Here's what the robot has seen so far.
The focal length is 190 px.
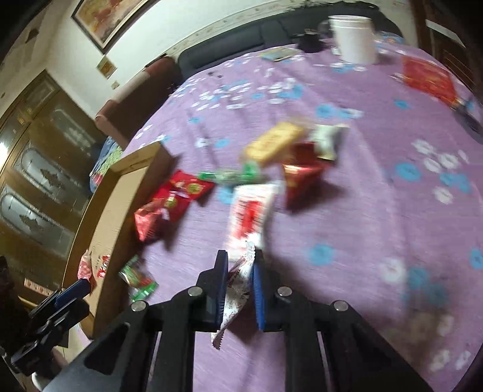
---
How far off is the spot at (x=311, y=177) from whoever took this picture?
The spot at (x=311, y=177) sits about 13.2 cm away.
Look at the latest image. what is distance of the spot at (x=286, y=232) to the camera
The camera is 14.6 cm from the spot at (x=286, y=232).
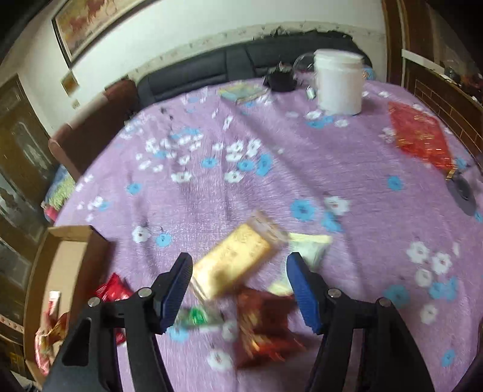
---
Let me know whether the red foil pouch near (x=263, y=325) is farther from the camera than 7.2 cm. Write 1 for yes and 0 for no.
1
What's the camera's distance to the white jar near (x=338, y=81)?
Its depth is about 20.1 cm.
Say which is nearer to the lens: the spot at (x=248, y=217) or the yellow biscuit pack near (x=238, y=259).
The yellow biscuit pack near (x=238, y=259) sits closer.
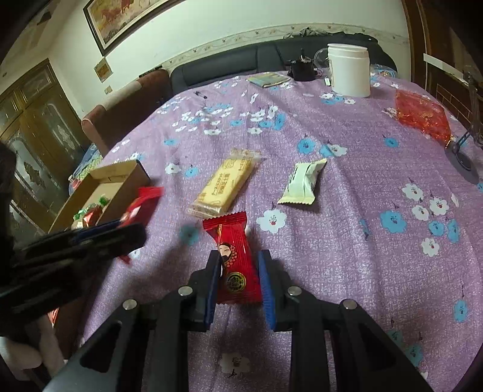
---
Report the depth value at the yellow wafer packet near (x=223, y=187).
Looks like 18.0 cm.
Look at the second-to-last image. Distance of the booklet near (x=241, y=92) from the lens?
I'd estimate 37.2 cm.
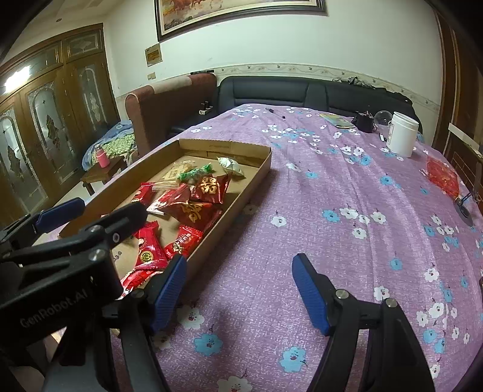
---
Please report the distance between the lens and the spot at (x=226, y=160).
That's 28.7 cm.
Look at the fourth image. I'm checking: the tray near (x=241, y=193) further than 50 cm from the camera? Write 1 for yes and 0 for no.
0
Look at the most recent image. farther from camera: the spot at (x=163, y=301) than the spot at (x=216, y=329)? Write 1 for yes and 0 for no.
0
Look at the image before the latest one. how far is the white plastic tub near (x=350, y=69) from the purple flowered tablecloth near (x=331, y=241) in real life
Just about 31.2 cm.
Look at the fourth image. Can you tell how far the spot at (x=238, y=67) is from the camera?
It's about 145.2 cm away.
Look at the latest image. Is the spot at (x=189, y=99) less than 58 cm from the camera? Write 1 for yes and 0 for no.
0
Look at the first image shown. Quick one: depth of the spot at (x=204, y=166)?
Estimated at 23.2 cm.
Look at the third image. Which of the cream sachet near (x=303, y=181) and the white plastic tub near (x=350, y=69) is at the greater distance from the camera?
The white plastic tub is further away.
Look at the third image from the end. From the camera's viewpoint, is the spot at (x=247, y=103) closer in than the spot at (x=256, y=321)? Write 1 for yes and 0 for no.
0
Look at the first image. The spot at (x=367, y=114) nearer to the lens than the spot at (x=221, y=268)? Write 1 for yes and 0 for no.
0
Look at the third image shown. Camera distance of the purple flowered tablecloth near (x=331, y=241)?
The depth is 12.5 cm.
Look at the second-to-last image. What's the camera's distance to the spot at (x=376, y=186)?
It's roughly 13.9 cm from the lens.
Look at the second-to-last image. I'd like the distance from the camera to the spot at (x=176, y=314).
About 6.2 cm.
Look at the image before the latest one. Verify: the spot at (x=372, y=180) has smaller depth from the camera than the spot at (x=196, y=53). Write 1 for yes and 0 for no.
1
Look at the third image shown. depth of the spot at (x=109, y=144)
About 107.1 cm.
